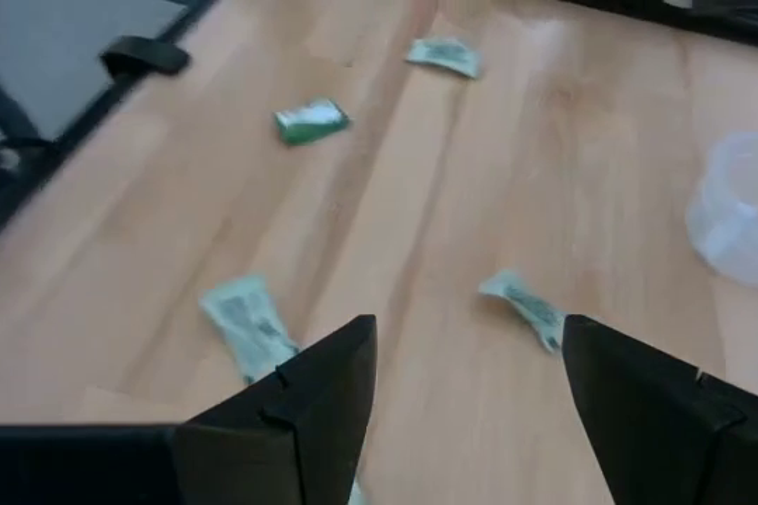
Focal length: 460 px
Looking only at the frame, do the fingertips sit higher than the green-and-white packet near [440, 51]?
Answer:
no
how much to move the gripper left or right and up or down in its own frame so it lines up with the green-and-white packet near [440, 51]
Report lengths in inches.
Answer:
right by 0.1 inches, then up by 3.3 inches
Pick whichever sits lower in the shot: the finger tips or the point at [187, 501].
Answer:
the point at [187, 501]
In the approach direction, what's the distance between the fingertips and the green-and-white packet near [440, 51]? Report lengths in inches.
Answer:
12.7 inches
